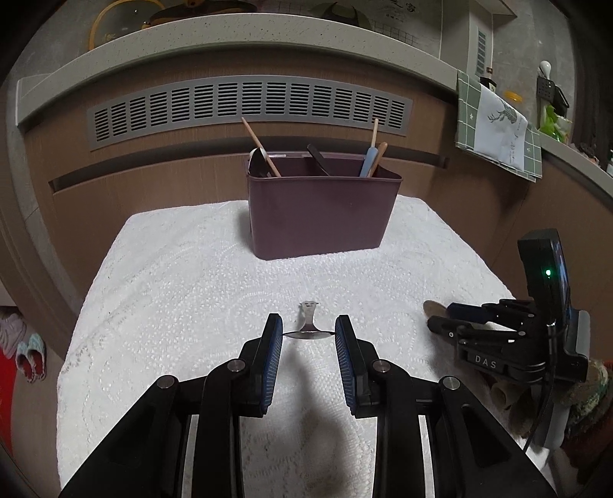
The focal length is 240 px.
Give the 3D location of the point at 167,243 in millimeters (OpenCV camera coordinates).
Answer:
(-195, -23, 288)

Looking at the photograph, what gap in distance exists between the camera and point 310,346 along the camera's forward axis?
0.20m

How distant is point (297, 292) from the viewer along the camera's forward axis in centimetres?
24.9

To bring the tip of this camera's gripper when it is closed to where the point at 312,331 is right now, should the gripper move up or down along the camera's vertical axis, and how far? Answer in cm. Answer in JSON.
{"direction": "down", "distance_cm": 3.1}

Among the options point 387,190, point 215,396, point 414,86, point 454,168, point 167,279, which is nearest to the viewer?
point 215,396

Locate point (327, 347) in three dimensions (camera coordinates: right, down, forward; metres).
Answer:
(0.018, 0.079, 0.200)

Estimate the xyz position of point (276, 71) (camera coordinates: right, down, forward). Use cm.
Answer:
(-4.8, -28.8, 27.5)

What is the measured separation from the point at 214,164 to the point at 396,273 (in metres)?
0.33

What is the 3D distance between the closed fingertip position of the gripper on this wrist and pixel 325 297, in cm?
11.8

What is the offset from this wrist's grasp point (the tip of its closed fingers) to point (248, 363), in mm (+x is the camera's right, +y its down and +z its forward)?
(-22, 4, -50)

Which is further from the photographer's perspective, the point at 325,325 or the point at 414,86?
the point at 414,86

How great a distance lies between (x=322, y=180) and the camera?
0.23m

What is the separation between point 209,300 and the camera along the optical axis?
226 millimetres

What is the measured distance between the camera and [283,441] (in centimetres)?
13.1

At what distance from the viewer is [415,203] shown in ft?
1.49

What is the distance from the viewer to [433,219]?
0.41 m

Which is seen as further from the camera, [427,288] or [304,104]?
[304,104]

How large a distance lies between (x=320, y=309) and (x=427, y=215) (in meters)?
0.33

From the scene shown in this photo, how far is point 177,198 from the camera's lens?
14.24 inches

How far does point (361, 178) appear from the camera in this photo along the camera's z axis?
245 mm

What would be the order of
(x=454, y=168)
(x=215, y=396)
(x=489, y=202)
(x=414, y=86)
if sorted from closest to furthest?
(x=215, y=396), (x=414, y=86), (x=454, y=168), (x=489, y=202)

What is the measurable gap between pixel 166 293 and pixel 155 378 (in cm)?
10.0

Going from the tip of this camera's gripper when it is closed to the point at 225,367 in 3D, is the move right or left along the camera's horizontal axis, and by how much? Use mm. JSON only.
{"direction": "left", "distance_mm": 29}

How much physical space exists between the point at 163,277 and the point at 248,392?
229 mm

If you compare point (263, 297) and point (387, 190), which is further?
point (387, 190)

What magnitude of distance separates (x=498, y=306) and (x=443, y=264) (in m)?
0.13

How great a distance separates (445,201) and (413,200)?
147 millimetres
